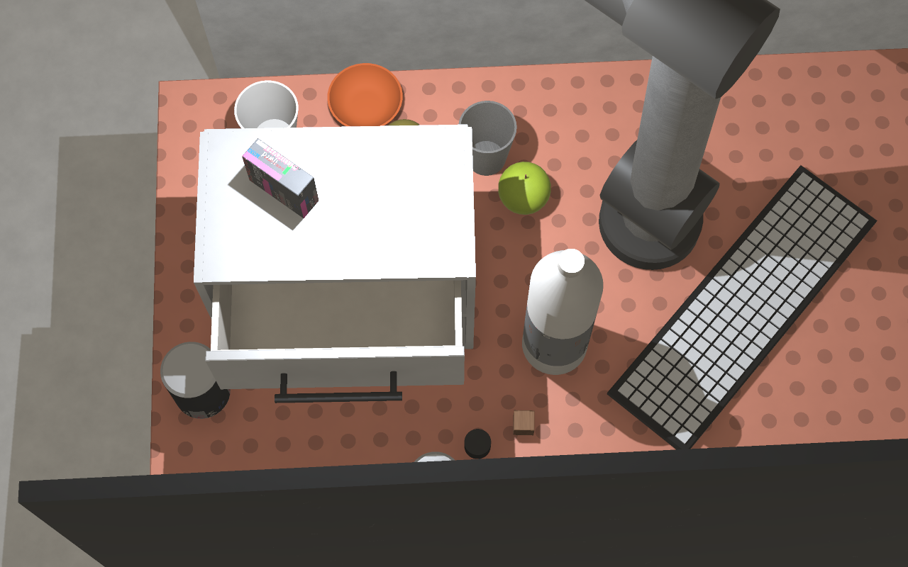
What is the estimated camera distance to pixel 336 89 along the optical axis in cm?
211.0

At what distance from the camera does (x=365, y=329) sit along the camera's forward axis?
185.2 centimetres

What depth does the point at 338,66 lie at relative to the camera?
2.84 metres

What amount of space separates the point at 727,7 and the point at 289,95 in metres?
0.78

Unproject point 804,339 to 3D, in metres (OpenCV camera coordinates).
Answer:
(0.472, 0.076, 2.000)

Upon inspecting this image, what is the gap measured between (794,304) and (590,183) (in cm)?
32.7

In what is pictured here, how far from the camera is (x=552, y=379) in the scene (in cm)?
198.1

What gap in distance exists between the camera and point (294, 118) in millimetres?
2015

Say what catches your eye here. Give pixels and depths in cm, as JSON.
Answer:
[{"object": "bowl", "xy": [364, 96], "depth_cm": 212.3}, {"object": "cap", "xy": [477, 444], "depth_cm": 192.8}]

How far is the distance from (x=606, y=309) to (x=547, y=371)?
12.3 centimetres

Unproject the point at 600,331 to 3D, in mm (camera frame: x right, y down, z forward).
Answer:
(198, 65, 2004)

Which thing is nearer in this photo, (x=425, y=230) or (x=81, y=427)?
(x=425, y=230)

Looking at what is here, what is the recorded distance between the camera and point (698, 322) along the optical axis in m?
1.99

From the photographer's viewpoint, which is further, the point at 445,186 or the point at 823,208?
the point at 823,208

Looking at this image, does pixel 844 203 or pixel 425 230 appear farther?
pixel 844 203

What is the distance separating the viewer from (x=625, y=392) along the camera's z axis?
1.96 meters

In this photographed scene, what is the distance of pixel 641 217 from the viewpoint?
192.6 cm

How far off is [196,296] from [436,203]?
0.43m
